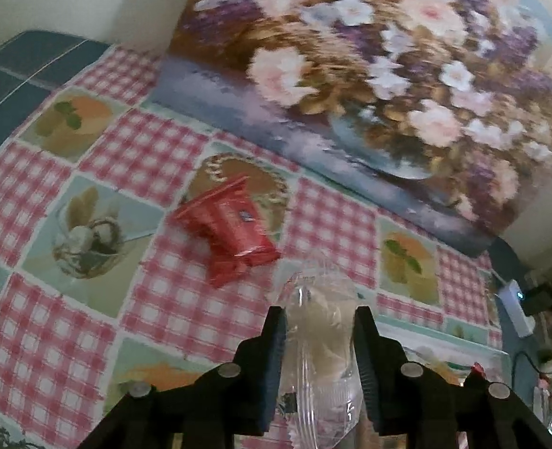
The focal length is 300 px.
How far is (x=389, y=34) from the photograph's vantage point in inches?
10.49

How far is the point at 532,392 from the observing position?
0.334 m

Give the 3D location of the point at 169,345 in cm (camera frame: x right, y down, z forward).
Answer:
(-9.1, 9.8, 21.9)

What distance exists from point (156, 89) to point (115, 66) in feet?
0.390

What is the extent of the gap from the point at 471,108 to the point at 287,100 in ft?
0.783

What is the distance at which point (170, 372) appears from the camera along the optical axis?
20.7 centimetres

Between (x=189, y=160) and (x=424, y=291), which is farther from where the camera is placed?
(x=424, y=291)

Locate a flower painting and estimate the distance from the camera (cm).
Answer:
(365, 69), 29.9 cm

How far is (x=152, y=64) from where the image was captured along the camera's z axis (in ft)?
1.279

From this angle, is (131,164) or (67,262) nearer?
(67,262)

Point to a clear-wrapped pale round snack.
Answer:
[325, 356]

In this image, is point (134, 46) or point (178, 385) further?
point (134, 46)

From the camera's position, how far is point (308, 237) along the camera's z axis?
0.330 metres

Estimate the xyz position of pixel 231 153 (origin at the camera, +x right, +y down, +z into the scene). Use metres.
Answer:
(-0.056, -0.088, 0.353)

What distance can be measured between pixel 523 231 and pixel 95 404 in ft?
2.662

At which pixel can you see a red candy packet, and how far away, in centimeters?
(231, 226), 24.7 centimeters

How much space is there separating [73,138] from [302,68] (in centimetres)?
28.4

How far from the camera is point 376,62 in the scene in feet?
0.955

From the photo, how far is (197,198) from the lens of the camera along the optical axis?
0.261 metres

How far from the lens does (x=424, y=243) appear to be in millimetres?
410

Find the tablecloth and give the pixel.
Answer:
(150,160)
